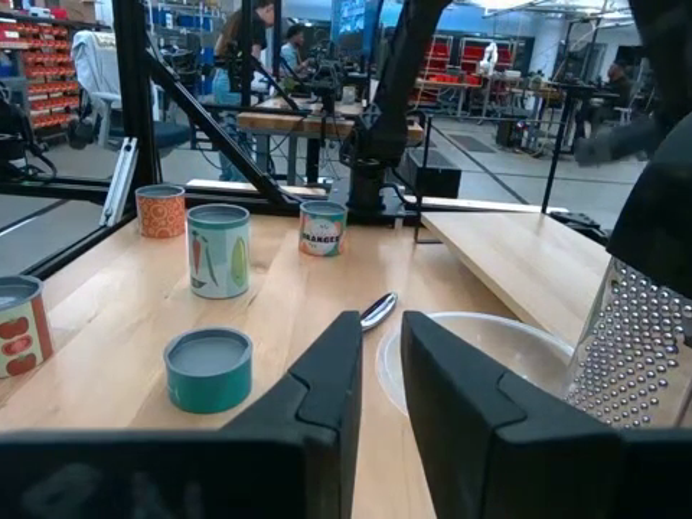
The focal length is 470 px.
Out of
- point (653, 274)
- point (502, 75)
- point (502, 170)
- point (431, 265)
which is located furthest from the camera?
point (502, 75)

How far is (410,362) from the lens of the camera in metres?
0.096

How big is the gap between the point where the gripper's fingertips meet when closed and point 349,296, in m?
0.411

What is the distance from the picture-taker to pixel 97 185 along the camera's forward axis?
2.624ft

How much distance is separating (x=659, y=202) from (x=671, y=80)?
0.663ft

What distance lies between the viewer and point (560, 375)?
0.354 metres

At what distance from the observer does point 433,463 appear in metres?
0.083

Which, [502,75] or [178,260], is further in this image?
[502,75]

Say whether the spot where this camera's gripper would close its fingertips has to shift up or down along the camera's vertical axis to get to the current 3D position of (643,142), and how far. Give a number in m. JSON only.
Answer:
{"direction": "up", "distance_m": 0.095}

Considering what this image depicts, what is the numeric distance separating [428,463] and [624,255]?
0.472 ft

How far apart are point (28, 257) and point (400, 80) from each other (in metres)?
0.546

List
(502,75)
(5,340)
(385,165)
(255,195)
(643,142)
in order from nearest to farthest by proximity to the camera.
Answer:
(643,142), (5,340), (385,165), (255,195), (502,75)

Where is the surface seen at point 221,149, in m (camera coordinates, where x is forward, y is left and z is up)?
(0.740, 0.199, 0.176)

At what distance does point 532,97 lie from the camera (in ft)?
13.236

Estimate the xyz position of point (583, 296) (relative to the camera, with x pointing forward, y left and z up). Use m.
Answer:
(0.456, -0.231, -0.036)

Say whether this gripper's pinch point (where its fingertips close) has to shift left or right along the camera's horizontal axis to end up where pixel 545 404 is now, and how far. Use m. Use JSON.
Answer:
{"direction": "right", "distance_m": 0.018}

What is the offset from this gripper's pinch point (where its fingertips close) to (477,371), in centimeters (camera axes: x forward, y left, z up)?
(-3.5, -1.2, 0.1)

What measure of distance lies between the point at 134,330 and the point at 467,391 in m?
0.417

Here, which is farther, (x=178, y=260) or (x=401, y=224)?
(x=401, y=224)

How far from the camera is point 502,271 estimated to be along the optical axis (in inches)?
19.52

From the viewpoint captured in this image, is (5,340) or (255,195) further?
(255,195)

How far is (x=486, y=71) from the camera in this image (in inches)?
161.69

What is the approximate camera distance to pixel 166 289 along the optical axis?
502 millimetres

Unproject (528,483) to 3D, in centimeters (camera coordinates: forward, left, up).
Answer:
(5.2, -2.0, -2.5)

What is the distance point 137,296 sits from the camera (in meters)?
0.484

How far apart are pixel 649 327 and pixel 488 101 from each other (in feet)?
14.456

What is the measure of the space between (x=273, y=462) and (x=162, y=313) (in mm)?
458
